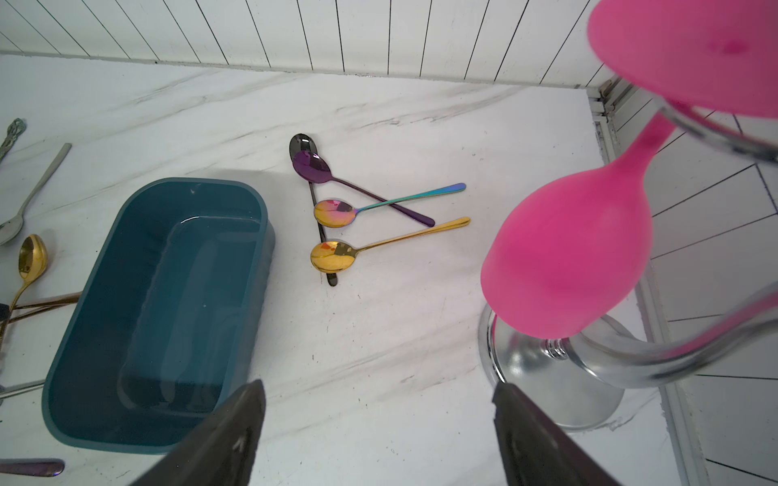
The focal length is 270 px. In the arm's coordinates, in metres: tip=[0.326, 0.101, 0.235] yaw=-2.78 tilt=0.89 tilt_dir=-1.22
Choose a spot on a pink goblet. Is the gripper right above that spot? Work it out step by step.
Pink goblet: pixel (568, 252)
Spot straight below the gripper: (376, 383)
Gap right in the image ≈ 0.099 m
Gap up in the image ≈ 0.062 m
Image right, in the arm's axes = (cos(yaw), sin(yaw)) = (cos(-2.78), sin(-2.78)) = (-0.935, -0.354)
Image up, in the arm's axes = (-sin(yaw), cos(yaw)) = (0.354, -0.935)
Move = gap right × image right + gap up × image up = 0.099 × (-0.935, -0.354) + 0.062 × (0.354, -0.935) = (-0.071, -0.093) m
Goal = tip + move = (0.326, 0.101) + (-0.071, -0.093) = (0.255, 0.008) m
Distance to move = √((-0.071)² + (-0.093)²) = 0.117 m
Lined up (within 0.02 m)? 0.117 ≥ 0.02, so no
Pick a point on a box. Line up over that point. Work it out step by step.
Box: pixel (168, 295)
Spot straight below the gripper: (376, 383)
Gap right in the image ≈ -0.249 m
Gap up in the image ≈ 0.088 m
Image right, in the arm's axes = (cos(yaw), sin(yaw)) = (cos(-2.78), sin(-2.78)) = (-0.935, -0.354)
Image up, in the arm's axes = (-sin(yaw), cos(yaw)) = (0.354, -0.935)
Move = gap right × image right + gap up × image up = -0.249 × (-0.935, -0.354) + 0.088 × (0.354, -0.935) = (0.264, 0.006) m
Goal = tip + move = (0.326, 0.101) + (0.264, 0.006) = (0.590, 0.107) m
Distance to move = √(0.264² + 0.006²) = 0.264 m
Lined up before moving (within 0.02 m)? 0.264 ≥ 0.02, so no
